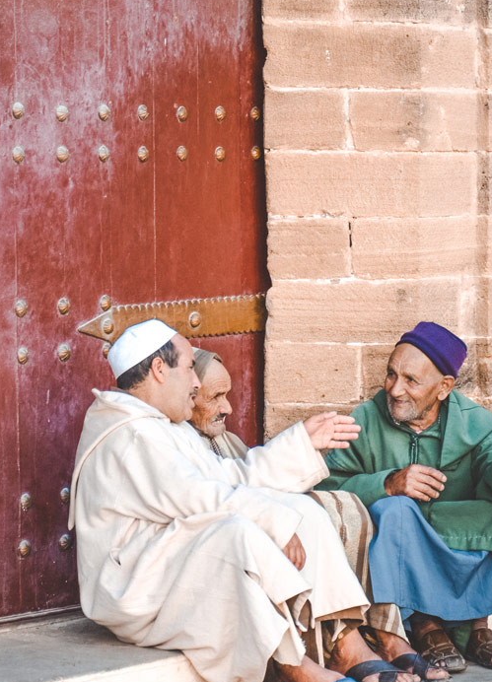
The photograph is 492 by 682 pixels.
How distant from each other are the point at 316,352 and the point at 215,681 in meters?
1.58

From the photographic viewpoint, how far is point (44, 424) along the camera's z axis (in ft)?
19.1

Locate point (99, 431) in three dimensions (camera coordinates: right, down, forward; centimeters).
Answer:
(-48, 30, 538)

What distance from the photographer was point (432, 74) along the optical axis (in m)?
6.34

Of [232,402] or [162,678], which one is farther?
[232,402]

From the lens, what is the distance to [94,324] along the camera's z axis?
19.0ft

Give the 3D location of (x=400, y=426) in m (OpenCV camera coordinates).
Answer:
(0.57, 0.32, 6.05)

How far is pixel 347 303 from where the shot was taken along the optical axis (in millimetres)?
6324

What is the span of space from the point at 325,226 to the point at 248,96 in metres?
0.58

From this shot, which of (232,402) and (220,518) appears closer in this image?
(220,518)

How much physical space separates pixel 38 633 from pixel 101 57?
2.03 m

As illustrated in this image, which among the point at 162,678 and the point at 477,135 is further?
the point at 477,135

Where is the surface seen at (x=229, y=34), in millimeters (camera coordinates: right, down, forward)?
(-63, -1164, 6247)

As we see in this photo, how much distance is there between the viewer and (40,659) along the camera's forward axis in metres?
5.21

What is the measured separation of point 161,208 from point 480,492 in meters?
1.57

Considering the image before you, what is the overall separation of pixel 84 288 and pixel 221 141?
33.0 inches

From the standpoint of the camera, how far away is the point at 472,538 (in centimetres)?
585

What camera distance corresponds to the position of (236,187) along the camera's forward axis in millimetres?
6300

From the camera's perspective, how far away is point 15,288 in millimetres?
5692

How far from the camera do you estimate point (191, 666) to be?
5256 mm

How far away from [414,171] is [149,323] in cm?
140
